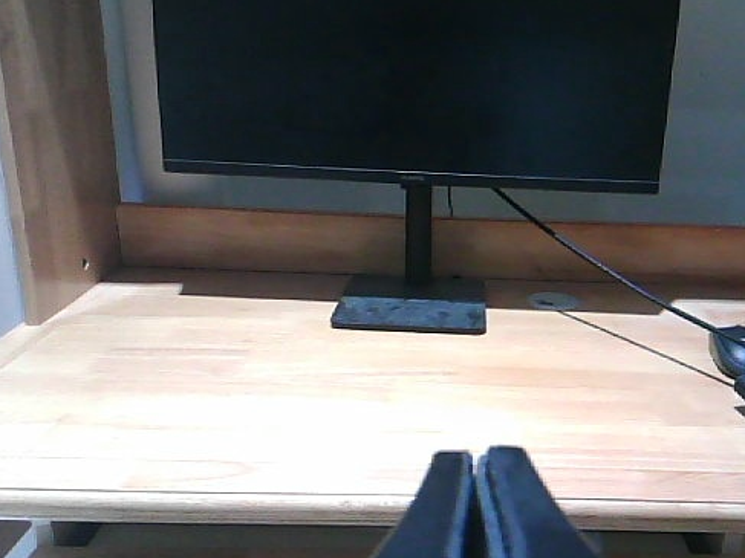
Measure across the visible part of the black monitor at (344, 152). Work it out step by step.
Physical size ~ 52.9 cm
Edge pixels: (162, 152), (661, 152)
Apparent size = 661 - 162 = 499 px
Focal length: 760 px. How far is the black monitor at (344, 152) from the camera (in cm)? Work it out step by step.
Depth = focal length * physical size / apparent size = 760 * 52.9 / 499 = 80.6 cm
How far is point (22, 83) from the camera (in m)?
0.731
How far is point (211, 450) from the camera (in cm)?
57.7
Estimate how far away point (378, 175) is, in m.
0.820
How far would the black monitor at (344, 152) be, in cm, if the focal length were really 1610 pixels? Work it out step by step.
Depth = focal length * physical size / apparent size = 1610 * 52.9 / 499 = 170.7 cm
